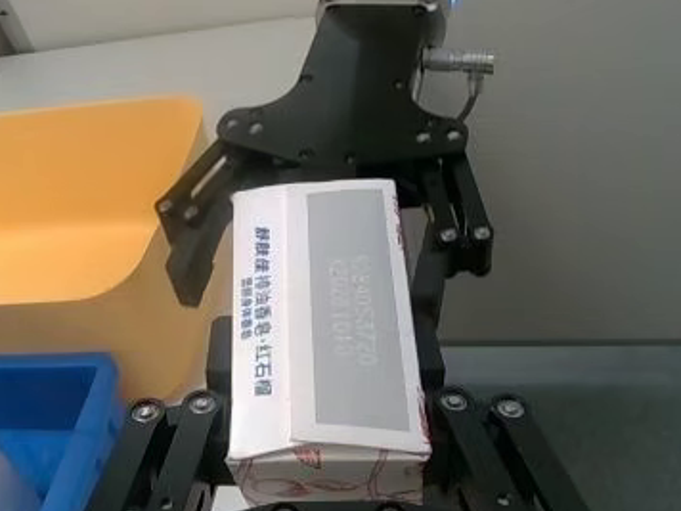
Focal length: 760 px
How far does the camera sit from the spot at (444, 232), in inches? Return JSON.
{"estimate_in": 9.4}
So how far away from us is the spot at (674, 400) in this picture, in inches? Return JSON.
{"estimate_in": 49.9}
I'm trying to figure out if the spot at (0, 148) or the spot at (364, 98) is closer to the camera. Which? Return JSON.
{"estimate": "spot at (364, 98)"}
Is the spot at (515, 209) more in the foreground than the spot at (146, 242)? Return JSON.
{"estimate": false}
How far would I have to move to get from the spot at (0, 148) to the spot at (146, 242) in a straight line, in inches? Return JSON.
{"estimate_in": 5.1}
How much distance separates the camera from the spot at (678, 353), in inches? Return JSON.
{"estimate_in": 52.7}
